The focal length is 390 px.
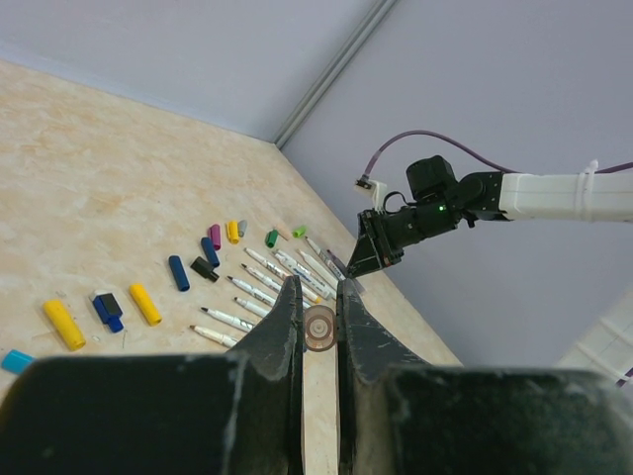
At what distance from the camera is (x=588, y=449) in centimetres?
3.0

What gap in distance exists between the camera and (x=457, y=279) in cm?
81.9

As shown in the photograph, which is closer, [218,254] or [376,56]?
[218,254]

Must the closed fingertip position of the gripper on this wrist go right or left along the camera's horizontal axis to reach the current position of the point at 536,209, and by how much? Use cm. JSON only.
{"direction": "right", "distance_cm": 28.2}

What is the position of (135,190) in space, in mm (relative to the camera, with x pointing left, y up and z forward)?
(227, 58, 470)

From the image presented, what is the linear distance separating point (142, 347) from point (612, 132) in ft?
2.673

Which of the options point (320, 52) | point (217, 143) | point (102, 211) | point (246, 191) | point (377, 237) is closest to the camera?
point (102, 211)

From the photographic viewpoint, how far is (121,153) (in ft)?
1.657

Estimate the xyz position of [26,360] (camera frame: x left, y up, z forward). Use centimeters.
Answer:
(19.4, -8.1, 25.1)

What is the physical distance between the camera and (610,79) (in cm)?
68.5

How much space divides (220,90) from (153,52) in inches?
6.52

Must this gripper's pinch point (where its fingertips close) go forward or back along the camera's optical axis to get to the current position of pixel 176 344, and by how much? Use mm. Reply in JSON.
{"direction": "forward", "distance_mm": 200}

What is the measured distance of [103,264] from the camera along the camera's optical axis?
358 mm

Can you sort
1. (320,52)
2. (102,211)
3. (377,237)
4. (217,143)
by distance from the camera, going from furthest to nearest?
(320,52), (217,143), (377,237), (102,211)

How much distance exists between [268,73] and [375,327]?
837mm

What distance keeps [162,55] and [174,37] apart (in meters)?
0.037

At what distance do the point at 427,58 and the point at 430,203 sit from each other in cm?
41.9

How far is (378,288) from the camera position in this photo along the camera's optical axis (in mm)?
750

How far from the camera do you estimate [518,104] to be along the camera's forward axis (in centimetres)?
75.7

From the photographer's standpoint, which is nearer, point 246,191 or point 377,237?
point 377,237

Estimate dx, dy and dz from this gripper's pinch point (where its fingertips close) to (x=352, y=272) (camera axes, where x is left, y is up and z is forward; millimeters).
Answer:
(-52, -40, 513)

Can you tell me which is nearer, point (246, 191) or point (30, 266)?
point (30, 266)

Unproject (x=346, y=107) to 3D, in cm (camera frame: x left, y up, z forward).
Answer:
(-6.1, 31.7, 93.4)

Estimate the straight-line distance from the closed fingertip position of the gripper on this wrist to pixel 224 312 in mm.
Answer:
298

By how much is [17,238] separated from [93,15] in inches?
15.33

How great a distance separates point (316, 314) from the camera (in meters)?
0.129

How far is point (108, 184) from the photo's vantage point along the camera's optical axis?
1.453 feet
